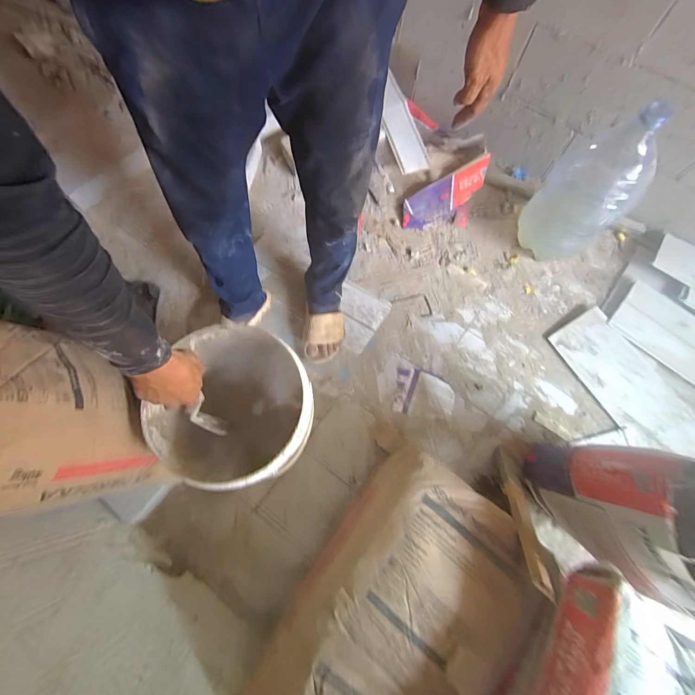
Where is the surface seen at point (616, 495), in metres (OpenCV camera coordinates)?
(0.486, 0.267, 0.603)

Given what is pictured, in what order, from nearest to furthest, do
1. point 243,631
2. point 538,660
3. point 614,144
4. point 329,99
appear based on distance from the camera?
point 329,99, point 538,660, point 243,631, point 614,144

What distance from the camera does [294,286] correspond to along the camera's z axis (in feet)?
3.664

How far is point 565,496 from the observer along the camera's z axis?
80.8 centimetres

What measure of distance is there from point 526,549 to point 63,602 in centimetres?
82.2

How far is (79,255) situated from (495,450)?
1026 mm

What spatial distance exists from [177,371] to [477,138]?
129.5 cm

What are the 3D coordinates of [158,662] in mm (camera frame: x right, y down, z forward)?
(-321, 535, 567)

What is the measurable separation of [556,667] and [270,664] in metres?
0.492

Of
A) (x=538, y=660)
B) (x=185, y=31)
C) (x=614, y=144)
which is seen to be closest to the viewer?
(x=185, y=31)

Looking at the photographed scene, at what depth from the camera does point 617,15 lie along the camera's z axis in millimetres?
842

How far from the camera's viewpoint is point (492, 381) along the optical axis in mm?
1058

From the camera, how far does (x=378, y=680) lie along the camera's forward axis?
0.572 metres

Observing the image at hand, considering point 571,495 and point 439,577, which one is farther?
point 571,495

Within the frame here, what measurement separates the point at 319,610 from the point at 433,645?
0.211 metres

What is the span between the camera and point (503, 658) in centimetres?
61.1

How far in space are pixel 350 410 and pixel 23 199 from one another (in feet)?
2.820

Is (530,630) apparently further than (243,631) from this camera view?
No

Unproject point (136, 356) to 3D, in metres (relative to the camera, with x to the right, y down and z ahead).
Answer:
(-0.249, 0.011, 0.394)

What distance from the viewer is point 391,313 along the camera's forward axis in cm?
112.0

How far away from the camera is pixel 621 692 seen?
0.503 metres

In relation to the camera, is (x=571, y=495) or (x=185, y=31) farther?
(x=571, y=495)

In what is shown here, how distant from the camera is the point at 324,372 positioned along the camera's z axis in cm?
104.8
